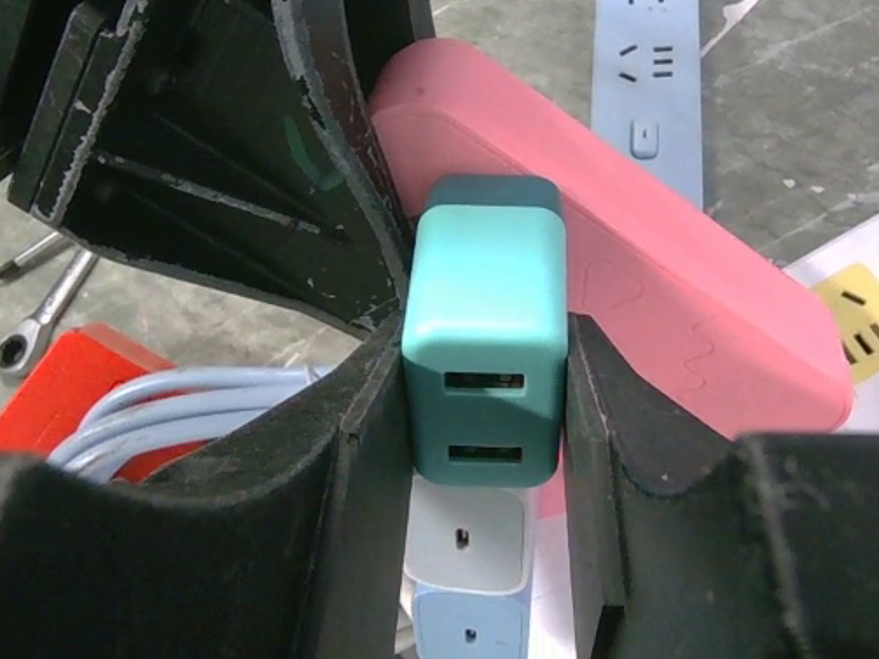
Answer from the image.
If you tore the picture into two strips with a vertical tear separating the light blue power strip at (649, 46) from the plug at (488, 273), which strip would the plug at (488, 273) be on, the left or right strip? left
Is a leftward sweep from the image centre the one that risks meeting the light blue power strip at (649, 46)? no
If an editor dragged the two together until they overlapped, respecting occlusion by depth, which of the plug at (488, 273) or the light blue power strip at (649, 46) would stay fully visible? the plug
